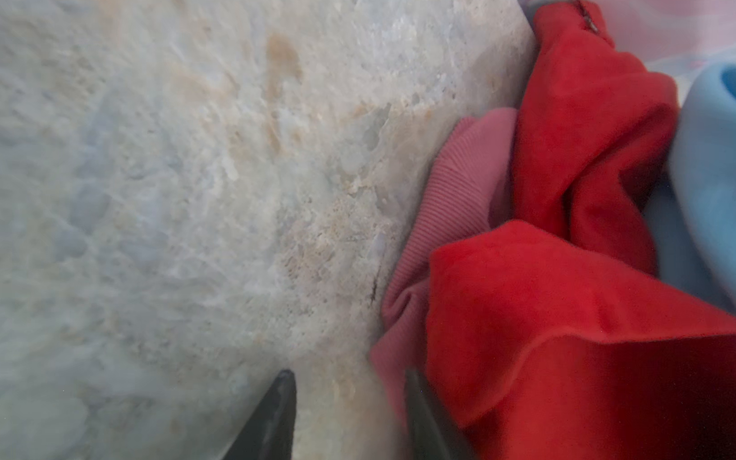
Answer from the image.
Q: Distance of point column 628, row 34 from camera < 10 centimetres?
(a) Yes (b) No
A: b
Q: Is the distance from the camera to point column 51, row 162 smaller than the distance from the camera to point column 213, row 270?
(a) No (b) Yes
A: b
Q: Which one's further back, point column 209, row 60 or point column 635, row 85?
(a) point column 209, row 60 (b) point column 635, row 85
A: b
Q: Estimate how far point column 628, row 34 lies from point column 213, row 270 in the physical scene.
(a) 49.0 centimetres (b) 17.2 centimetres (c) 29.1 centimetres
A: c
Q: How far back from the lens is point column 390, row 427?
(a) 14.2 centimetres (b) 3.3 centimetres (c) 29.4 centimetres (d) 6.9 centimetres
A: a
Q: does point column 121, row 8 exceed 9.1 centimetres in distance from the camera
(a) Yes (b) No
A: b
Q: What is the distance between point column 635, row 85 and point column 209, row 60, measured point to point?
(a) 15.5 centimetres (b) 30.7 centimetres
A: a
